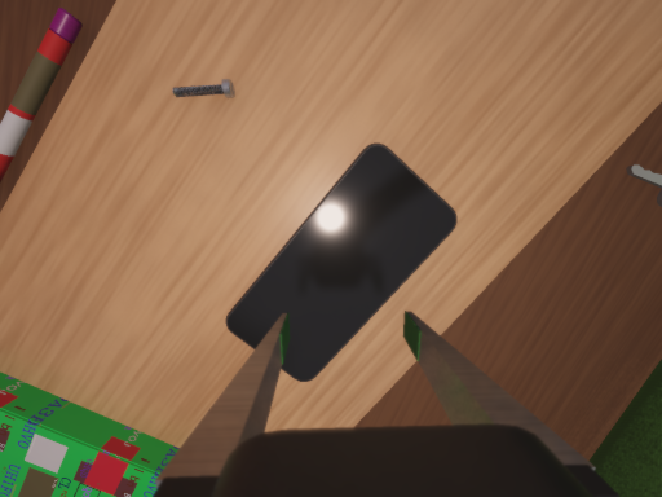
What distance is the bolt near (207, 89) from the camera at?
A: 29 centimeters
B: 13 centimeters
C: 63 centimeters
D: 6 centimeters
B: 13 centimeters
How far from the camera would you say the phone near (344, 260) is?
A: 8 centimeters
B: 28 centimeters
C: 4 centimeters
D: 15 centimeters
D: 15 centimeters
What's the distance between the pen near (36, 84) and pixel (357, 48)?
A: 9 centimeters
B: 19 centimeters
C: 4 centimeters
B: 19 centimeters
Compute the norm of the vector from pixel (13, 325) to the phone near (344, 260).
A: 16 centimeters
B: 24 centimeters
B: 24 centimeters
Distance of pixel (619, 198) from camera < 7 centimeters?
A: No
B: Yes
A: No
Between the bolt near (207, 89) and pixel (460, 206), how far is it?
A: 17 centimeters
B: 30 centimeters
A: 17 centimeters
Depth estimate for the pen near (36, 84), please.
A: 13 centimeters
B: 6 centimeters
A: 13 centimeters
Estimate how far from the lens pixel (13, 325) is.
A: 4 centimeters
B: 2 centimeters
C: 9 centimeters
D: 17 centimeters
D: 17 centimeters
